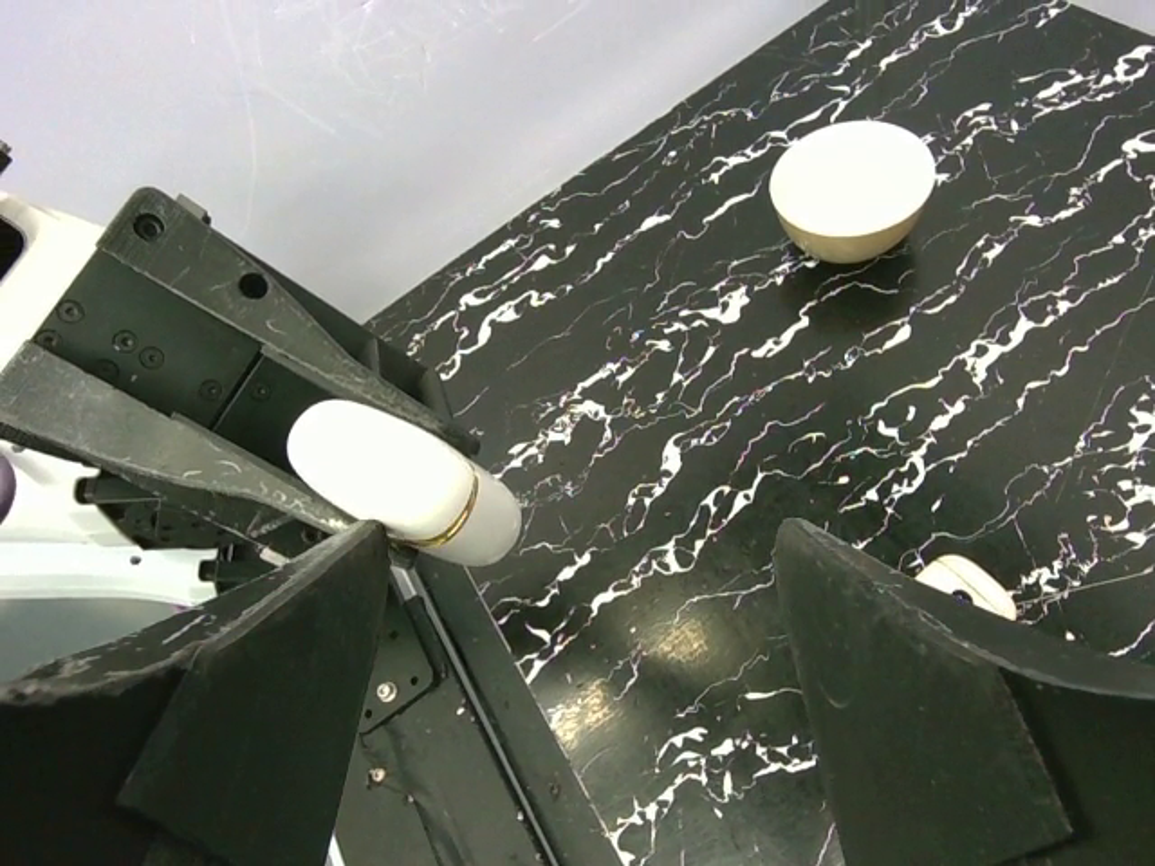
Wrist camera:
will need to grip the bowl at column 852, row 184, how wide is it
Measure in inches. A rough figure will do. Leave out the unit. 5
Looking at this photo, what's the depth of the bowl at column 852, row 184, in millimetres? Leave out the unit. 548
